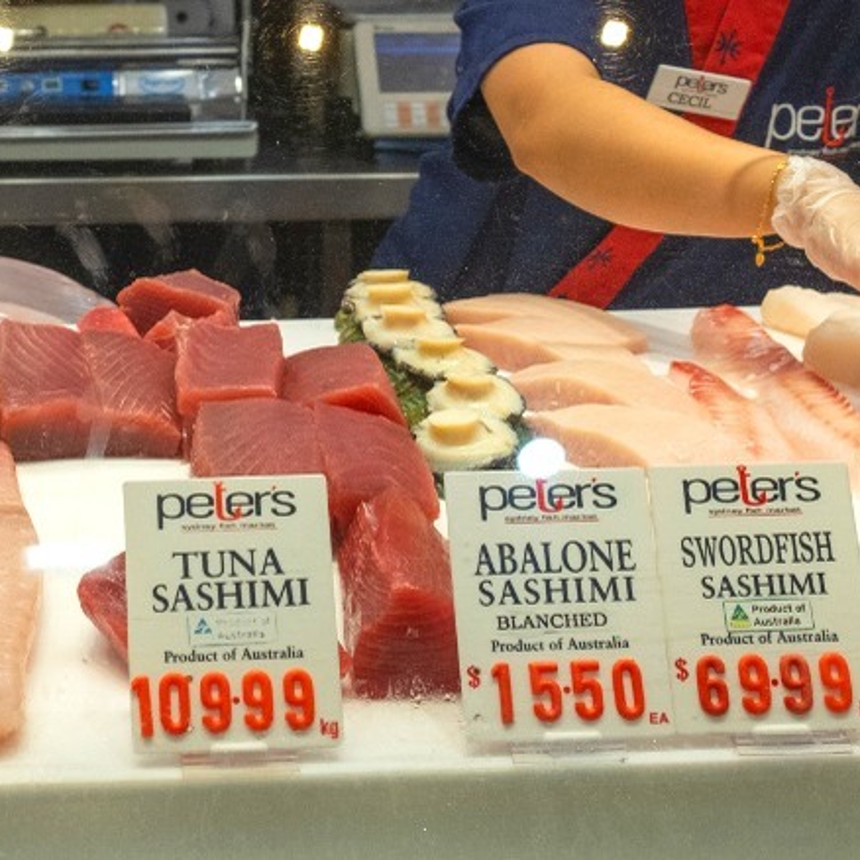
Looking through the camera, the name badge at (698,93) is about 5.0ft away.
Physically, the name badge at (698,93) is about 0.2ft in length.
